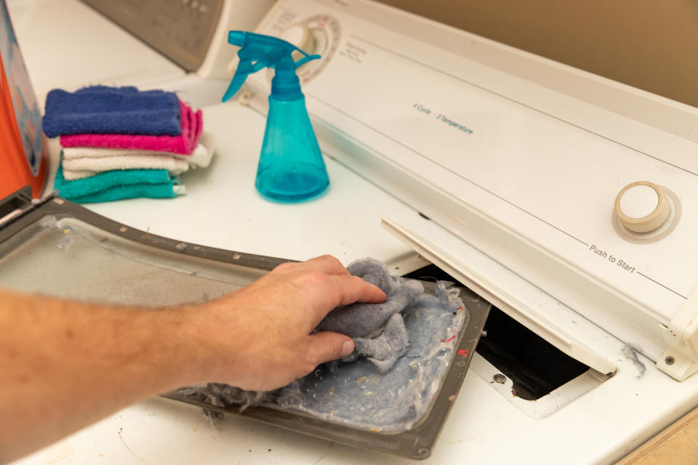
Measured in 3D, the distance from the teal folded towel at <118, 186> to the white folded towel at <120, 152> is 0.038 m.
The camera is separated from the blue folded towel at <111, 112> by 0.865 m.
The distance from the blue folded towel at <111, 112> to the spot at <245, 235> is 0.202 m.
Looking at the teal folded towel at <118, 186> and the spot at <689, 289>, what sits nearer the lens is the spot at <689, 289>.
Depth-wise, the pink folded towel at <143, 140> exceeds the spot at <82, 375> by 0.321 m.
